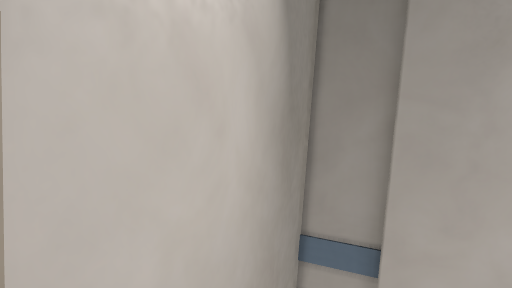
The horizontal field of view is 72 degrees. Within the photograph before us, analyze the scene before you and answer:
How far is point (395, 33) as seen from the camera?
1397mm

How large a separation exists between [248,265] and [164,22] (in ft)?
2.37

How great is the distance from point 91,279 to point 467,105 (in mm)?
1259

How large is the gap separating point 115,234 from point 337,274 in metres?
1.29

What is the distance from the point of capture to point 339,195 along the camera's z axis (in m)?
1.53

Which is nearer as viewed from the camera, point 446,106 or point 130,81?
point 130,81

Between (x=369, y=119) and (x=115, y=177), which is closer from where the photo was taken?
(x=115, y=177)

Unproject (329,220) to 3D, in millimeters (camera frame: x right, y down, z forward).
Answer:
(326, 340, 1555)

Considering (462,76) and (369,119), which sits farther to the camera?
(369,119)

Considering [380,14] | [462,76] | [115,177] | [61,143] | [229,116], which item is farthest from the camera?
[380,14]

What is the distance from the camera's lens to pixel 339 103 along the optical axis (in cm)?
149.9

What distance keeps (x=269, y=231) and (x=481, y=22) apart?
1.01 meters

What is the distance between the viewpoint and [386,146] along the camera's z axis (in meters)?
1.44

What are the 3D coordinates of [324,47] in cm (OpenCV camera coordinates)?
(29.4, -41.4, 150.4)

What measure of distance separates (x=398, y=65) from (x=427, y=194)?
20.33 inches

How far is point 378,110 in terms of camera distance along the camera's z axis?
1.44 metres

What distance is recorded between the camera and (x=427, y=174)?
4.215 feet

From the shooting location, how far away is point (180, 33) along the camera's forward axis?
1.940ft

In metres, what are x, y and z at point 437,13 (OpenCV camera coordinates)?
(0.639, -0.459, 1.233)

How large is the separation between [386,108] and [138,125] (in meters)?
1.16

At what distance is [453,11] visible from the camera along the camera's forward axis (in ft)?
3.98

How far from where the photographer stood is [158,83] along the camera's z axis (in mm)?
551

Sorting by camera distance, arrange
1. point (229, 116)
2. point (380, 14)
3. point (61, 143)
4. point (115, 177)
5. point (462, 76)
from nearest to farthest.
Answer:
point (61, 143) → point (115, 177) → point (229, 116) → point (462, 76) → point (380, 14)
